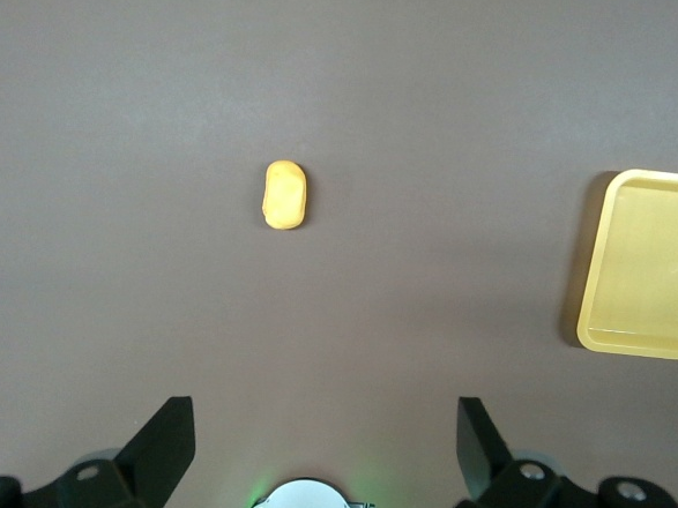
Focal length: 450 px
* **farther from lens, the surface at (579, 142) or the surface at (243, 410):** the surface at (243, 410)
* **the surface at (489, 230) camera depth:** 63.8 cm
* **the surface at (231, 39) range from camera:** 61.5 cm
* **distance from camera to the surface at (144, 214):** 66.6 cm
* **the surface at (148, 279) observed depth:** 68.4 cm
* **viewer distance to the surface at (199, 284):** 68.0 cm
